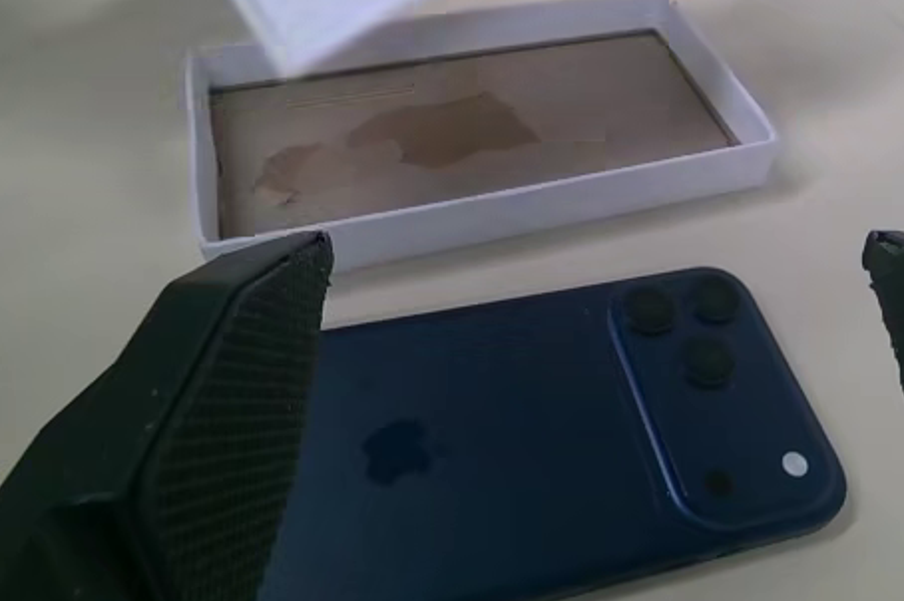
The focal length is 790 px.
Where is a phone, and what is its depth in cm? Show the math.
Position in the image: (526, 452)
Edge pixels: (473, 306), (547, 600)
Size in the image = sqrt((547 - 473)^2 + (600 - 306)^2) = 303 px
True size ≈ 7.2 cm
Distance from the camera = focal length * true size / size in the image = 790 * 7.2 / 303 = 18.8 cm
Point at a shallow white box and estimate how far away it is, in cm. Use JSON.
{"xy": [371, 239], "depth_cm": 21.8}
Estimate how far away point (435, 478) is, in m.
0.174
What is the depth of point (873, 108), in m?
0.277
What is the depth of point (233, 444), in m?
0.069
